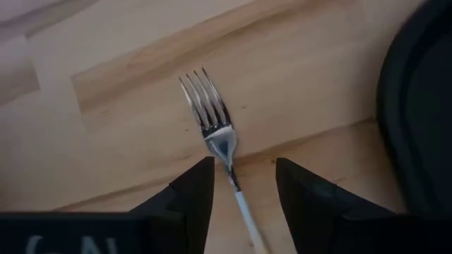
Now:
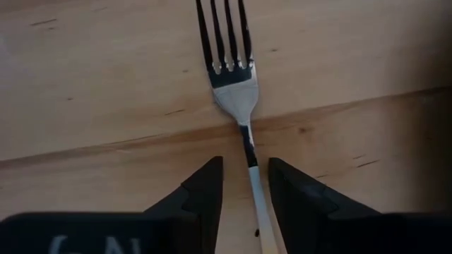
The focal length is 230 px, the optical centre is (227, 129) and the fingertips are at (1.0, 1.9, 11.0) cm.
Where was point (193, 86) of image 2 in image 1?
[192, 139]
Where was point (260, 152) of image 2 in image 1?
[243, 181]
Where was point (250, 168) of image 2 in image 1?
[236, 194]
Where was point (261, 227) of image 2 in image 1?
[253, 239]
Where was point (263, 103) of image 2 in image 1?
[243, 145]
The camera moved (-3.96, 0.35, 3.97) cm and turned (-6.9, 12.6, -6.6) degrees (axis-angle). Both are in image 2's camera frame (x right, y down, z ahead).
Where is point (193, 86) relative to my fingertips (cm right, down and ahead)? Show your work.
Match in image 1: (192, 139)
Lens distortion: small
With the camera's turn undone = (192, 139) rotated by (6.9, -12.6, 6.6) degrees = (138, 104)
Disparity in x = 138 − 193 = -55 px
Pixels from centre = 138 − 227 = -89 px
Depth = (focal length × move right − pixels from centre × move ahead) / disparity = (230 × (-3.96) − (-89) × 3.97) / (-55) = (-910.8 − (-353.33)) / (-55) = -557.47 / (-55) = 10.1 cm
Right of the camera = (x − centre x) × depth / focal length = (193 − 227) × 10.1 / 230 = -1.5 cm
Down from the camera = (y − centre y) × depth / focal length = (86 − 129) × 10.1 / 230 = -1.9 cm
Offset = (right, down, depth) − fingertips = (-1.5, -1.9, 10.1) − (1.0, 1.9, 11.0) = (-2.5, -3.8, -0.9) cm
Would closing now pinch that exact spot? no
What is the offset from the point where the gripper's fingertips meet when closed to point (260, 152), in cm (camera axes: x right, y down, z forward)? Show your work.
Match in image 1: (243, 181)
Lens distortion: small
With the camera's turn undone = (243, 181) rotated by (6.9, -12.6, 6.6) degrees = (188, 151)
Disparity in x = 188 − 260 = -72 px
Pixels from centre = 188 − 227 = -39 px
Depth = (focal length × move right − pixels from centre × move ahead) / disparity = (230 × (-3.96) − (-39) × 3.97) / (-72) = (-910.8 − (-154.83)) / (-72) = -755.97 / (-72) = 10.5 cm
Right of the camera = (x − centre x) × depth / focal length = (260 − 227) × 10.5 / 230 = 1.5 cm
Down from the camera = (y − centre y) × depth / focal length = (152 − 129) × 10.5 / 230 = 1.1 cm
Offset = (right, down, depth) − fingertips = (1.5, 1.1, 10.5) − (1.0, 1.9, 11.0) = (0.5, -0.8, -0.5) cm
Would closing now pinch that exact spot? yes
